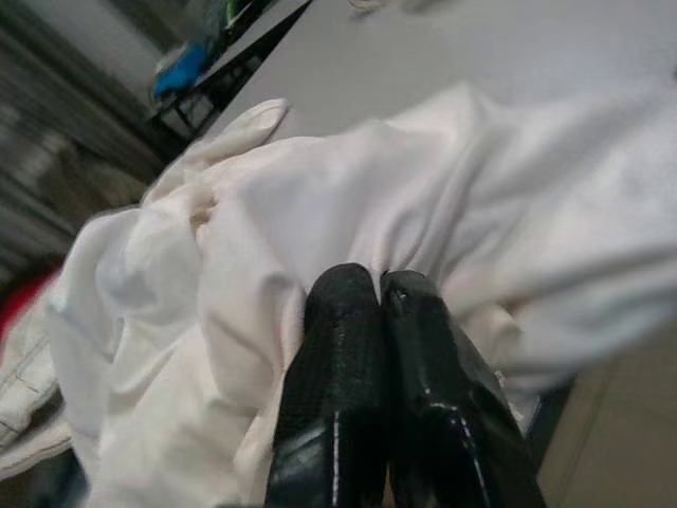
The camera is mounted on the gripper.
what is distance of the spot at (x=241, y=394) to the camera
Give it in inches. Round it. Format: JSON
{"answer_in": 4}
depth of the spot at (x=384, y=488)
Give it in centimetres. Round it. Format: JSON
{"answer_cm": 6}
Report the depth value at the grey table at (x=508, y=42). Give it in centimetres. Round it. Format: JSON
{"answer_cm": 25}
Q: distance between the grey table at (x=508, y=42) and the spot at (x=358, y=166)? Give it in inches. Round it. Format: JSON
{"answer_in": 8}
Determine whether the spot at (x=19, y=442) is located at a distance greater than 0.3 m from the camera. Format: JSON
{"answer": false}
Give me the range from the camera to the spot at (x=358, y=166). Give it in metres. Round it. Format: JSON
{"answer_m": 0.12}
